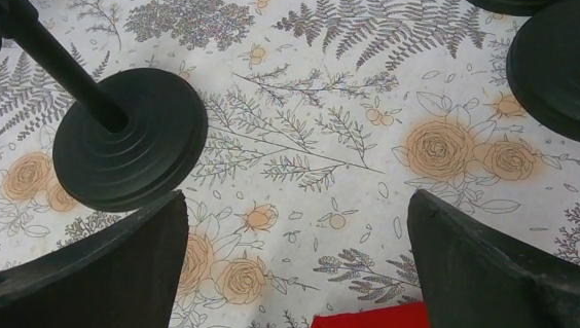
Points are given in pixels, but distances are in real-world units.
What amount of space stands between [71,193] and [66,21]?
192mm

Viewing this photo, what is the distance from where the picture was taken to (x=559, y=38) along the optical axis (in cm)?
27.1

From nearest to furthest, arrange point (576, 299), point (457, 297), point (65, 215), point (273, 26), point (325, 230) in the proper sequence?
point (576, 299) < point (457, 297) < point (325, 230) < point (65, 215) < point (273, 26)

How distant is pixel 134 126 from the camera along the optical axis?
0.303 metres

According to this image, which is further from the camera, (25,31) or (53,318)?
(25,31)

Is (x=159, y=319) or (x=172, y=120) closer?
(x=159, y=319)

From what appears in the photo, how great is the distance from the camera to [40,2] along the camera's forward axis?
1.403 feet

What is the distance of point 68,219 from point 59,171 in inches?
1.35

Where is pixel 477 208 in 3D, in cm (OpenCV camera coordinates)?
(10.7, 2.5, 25.1)

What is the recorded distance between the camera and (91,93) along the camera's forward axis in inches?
10.59

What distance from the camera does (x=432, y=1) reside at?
32.8cm

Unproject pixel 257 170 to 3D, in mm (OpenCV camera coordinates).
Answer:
(-21, 4, 292)

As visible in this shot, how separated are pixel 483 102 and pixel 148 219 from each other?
0.777 feet

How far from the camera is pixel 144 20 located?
384mm

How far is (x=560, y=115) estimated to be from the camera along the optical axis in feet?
0.836

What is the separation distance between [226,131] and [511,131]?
18.5 cm

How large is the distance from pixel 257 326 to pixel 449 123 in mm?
168

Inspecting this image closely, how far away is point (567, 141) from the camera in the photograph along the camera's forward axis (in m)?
0.258

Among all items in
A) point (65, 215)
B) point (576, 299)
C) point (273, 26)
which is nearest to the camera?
point (576, 299)

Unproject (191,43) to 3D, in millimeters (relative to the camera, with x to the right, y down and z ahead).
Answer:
(-79, -98, 358)

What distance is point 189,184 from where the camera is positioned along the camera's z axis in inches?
11.70

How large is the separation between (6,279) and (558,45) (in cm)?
30.4

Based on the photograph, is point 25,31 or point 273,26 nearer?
point 25,31
